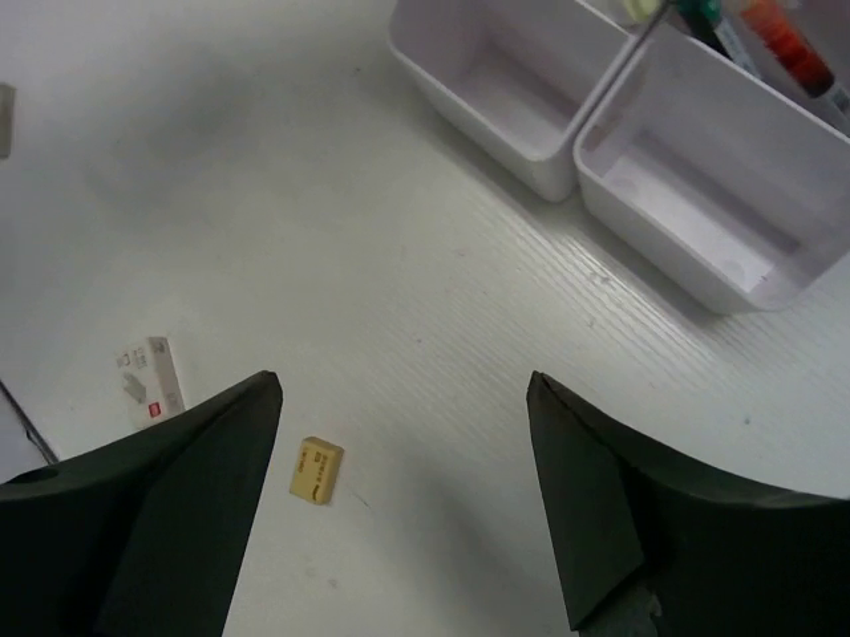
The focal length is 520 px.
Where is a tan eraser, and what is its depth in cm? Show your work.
Position in the image: (316, 470)
Opposite edges: (308, 500), (324, 440)
Span in the image = sqrt((324 - 308)^2 + (500 - 440)^2) = 62 px
Actual span: about 3.5 cm
Depth = focal length * actual span / span in the image = 520 * 3.5 / 62 = 29.4 cm
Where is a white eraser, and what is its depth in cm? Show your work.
Position in the image: (150, 376)
Opposite edges: (122, 389), (176, 375)
Span in the image = sqrt((176 - 122)^2 + (389 - 375)^2) = 56 px
Actual span: about 3.5 cm
Depth = focal length * actual span / span in the image = 520 * 3.5 / 56 = 32.5 cm
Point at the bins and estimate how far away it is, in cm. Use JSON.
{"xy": [704, 185], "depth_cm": 24.2}
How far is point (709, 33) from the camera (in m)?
0.16
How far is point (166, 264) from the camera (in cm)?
34.7
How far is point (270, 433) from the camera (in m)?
0.14
